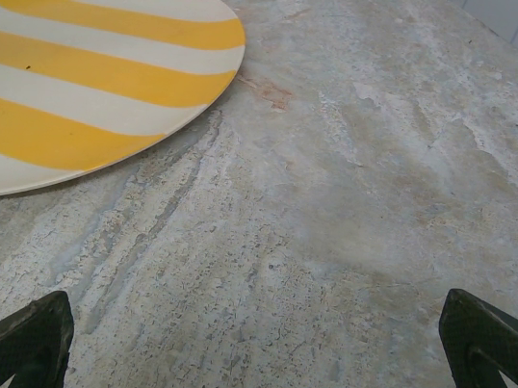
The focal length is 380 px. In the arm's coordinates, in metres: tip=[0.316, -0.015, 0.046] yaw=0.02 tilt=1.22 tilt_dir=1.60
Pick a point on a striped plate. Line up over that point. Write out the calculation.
Striped plate: pixel (66, 76)
Where the gripper would land: (260, 363)
Gap right in the image ~ -0.120 m
Gap up in the image ~ 0.167 m
Image right, in the arm's axes = (cos(yaw), sin(yaw)) = (cos(0.02), sin(0.02)) = (1.000, 0.020)
Image up, in the arm's axes = (-sin(yaw), cos(yaw)) = (-0.020, 1.000)
Move = gap right * image right + gap up * image up = -0.120 * (1.000, 0.020) + 0.167 * (-0.020, 1.000) = (-0.123, 0.165) m
New position = tip + move = (0.316, -0.015) + (-0.123, 0.165) = (0.193, 0.150) m
Distance to move = sqrt((-0.123)**2 + 0.165**2) = 0.206 m
Already lined up (within 0.02 m)? 0.206 >= 0.02, so no
